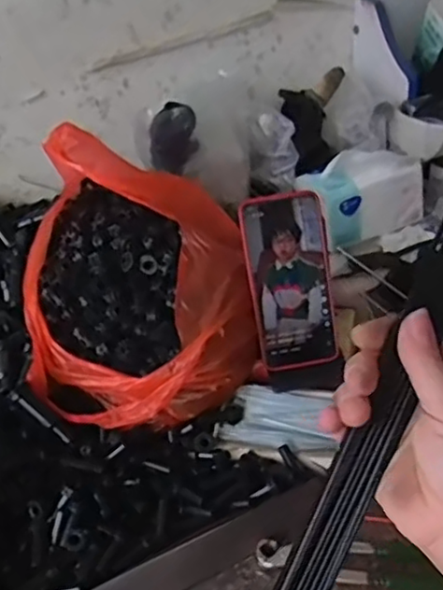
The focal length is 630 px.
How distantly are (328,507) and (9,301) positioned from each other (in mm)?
503

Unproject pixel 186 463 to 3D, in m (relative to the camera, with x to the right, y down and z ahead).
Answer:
(-0.033, 0.158, 0.581)

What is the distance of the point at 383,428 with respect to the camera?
1.020 feet

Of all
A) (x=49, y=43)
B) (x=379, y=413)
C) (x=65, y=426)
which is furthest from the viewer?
(x=49, y=43)

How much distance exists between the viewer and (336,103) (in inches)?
35.33

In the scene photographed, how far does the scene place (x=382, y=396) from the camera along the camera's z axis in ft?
1.020

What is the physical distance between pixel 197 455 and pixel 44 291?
214mm

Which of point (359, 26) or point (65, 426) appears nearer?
point (65, 426)

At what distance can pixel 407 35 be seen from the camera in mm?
983

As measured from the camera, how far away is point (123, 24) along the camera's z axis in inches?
32.50

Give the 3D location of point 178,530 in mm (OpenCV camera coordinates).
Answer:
(-39, 206, 534)

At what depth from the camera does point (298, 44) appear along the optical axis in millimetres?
931

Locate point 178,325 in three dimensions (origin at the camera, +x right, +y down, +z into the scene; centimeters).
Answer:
(-3.9, 3.0, 58.7)

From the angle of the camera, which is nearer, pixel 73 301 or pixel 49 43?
pixel 73 301

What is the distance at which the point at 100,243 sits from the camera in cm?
65.3

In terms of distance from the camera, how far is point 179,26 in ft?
2.811

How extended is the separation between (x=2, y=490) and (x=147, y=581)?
0.485ft

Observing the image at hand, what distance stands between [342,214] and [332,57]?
0.279 metres

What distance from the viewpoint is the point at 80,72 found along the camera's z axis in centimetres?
83.2

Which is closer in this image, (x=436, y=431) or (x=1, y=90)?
(x=436, y=431)

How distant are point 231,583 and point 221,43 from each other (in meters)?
0.680

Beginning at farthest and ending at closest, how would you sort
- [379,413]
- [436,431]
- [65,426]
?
[65,426]
[379,413]
[436,431]

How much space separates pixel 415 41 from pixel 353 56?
0.311 ft
